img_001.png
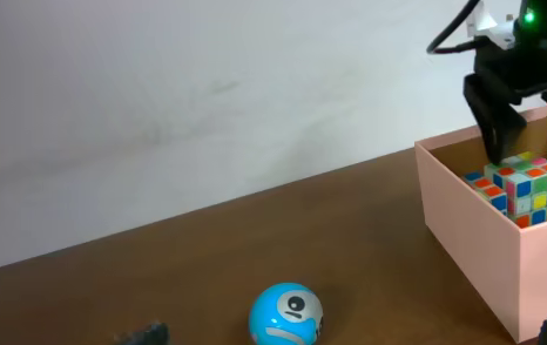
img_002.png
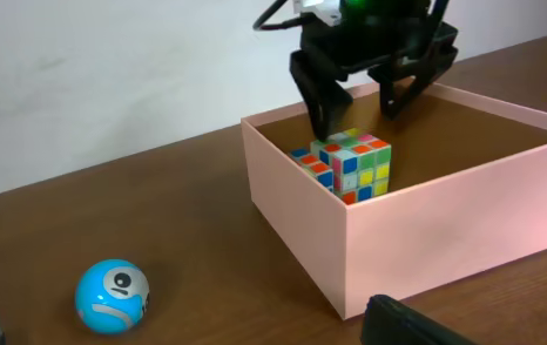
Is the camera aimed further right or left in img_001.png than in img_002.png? Left.
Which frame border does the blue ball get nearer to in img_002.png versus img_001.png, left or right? Left.
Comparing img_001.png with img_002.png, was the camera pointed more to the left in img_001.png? Yes.
